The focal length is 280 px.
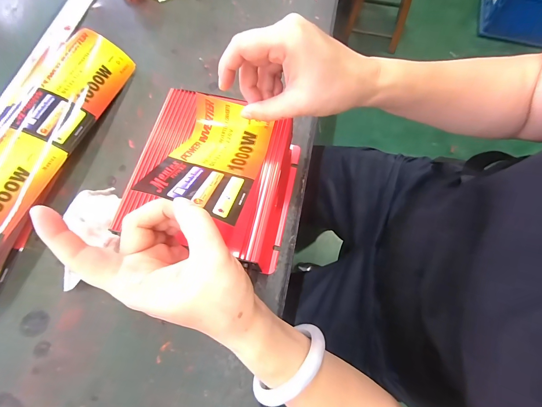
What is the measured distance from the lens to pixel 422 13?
4.383ft

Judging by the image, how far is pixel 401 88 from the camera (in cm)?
24.9

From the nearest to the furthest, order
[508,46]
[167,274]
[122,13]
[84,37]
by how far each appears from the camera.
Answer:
[167,274]
[84,37]
[122,13]
[508,46]

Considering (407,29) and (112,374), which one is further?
(407,29)

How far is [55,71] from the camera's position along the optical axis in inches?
13.96

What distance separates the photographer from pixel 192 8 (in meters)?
0.461

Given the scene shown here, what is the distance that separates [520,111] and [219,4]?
0.446 m

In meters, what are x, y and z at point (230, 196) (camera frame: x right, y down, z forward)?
(-0.032, -0.005, 0.224)

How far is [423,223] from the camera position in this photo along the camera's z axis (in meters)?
0.360

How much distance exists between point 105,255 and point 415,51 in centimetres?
166.7

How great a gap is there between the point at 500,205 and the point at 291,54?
0.210m

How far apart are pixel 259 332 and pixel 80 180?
29.2 centimetres

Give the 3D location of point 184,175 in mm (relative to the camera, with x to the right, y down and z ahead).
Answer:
(-72, -23, 232)

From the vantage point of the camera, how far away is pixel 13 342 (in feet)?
0.933

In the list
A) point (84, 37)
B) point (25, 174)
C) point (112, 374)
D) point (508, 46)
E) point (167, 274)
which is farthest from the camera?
point (508, 46)

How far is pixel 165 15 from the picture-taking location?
1.494 ft

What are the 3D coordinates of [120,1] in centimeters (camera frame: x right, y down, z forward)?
(-24.9, -33.3, 46.4)

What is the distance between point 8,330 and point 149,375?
15.5 centimetres

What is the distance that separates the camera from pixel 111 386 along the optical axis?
0.897ft

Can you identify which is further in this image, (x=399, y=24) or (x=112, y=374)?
(x=399, y=24)

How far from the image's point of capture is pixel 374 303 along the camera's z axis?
1.331 feet

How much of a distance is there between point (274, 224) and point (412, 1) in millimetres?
1514

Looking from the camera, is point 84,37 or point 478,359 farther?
point 84,37
